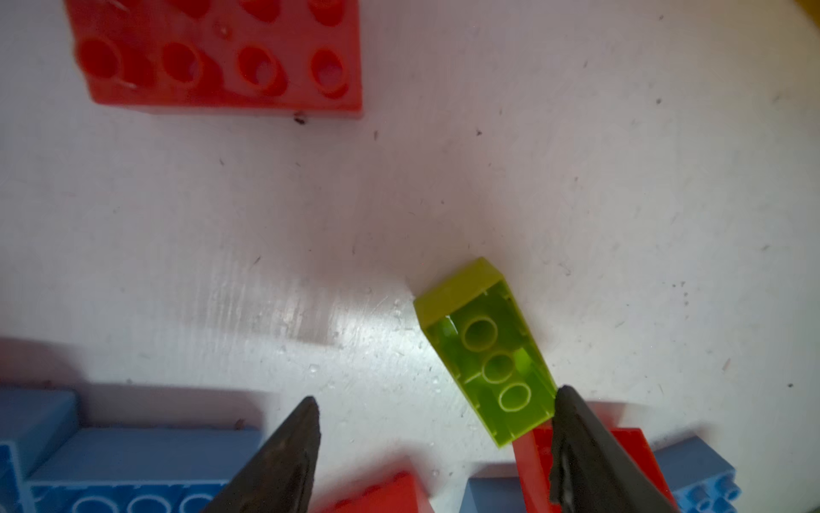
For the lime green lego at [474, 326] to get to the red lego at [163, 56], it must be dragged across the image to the left.
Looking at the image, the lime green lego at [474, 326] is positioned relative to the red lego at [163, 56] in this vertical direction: down.
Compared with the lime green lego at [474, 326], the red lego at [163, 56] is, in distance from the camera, closer.
